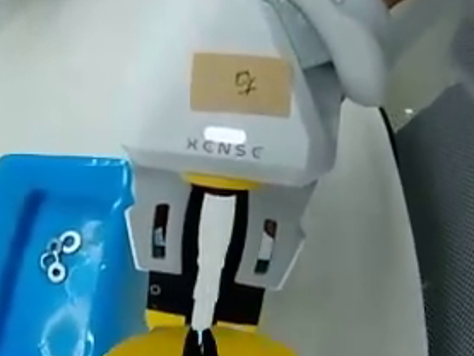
Query: If the robot picked up the blue container at pixel column 43, row 332, would it need to carry it left or right to reach the tan label?
Result: right
Query: Looking at the gripper camera image, is the tan label narrower than 3 cm? Return a boolean.
Result: true
Query: If the gripper picked up the blue container at pixel column 43, row 332, would it bring it closer to the camera or farther from the camera to place it at the tan label?
Result: closer
